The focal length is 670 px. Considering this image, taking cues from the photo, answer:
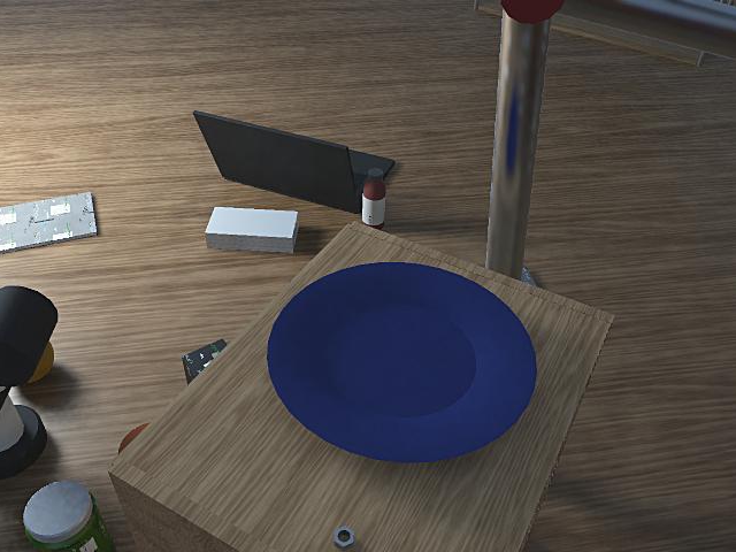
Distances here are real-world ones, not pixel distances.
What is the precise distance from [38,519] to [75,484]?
0.167 ft

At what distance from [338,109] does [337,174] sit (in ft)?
1.700

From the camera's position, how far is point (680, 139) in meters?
1.720

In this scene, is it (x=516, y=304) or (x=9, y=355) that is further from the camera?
(x=9, y=355)

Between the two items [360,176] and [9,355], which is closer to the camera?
[9,355]

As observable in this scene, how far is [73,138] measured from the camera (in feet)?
5.336

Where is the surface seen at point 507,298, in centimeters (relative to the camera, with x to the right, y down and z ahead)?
(13.1, 2.1, 63.4)

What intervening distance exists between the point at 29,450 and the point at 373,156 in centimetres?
97.0

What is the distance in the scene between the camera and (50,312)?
831 mm

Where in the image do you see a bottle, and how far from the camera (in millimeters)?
[374, 199], 1334 millimeters

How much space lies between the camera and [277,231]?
1.310 meters

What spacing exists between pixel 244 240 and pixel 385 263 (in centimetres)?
71.5

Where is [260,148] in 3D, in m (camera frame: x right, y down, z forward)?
(-0.217, -0.257, 1.350)

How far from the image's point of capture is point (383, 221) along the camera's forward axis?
4.553ft

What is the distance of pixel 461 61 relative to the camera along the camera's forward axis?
6.704 ft

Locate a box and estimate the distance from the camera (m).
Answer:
(252, 229), 1.313 m

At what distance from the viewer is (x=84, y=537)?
74.9 cm

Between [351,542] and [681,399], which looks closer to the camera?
[351,542]

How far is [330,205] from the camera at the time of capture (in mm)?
1437

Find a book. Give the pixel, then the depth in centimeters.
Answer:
(35, 224), 134.8 centimeters

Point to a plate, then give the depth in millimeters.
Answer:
[401,362], 563 millimeters
